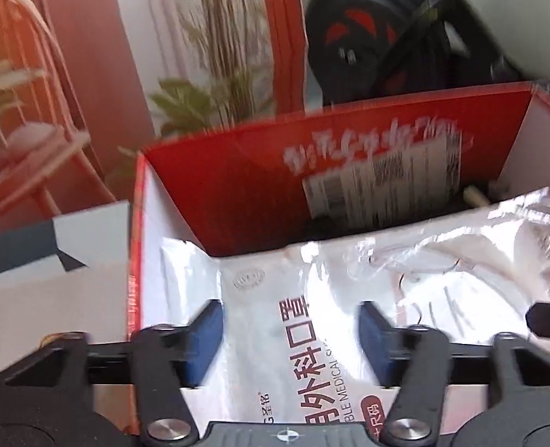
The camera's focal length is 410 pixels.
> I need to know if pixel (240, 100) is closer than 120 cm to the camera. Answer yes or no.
yes
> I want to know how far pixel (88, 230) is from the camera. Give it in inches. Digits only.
16
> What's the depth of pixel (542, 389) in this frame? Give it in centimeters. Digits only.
6
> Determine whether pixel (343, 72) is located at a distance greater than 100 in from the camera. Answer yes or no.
no
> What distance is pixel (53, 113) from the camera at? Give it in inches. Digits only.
22
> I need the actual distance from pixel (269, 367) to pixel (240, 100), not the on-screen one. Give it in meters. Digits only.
0.68
